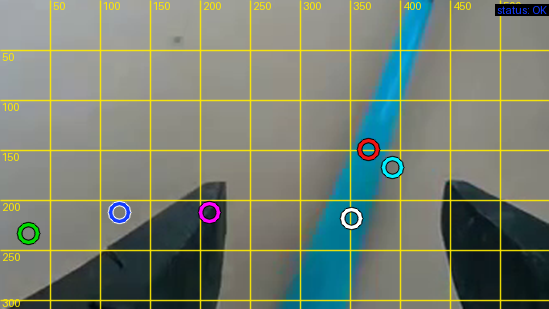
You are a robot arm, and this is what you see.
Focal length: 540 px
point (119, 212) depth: 4.9 in
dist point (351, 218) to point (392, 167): 0.7 in
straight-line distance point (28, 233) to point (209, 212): 2.2 in
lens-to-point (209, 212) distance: 3.5 in
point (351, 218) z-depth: 5.1 in
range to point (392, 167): 5.3 in
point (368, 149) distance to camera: 5.1 in
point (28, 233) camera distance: 4.8 in
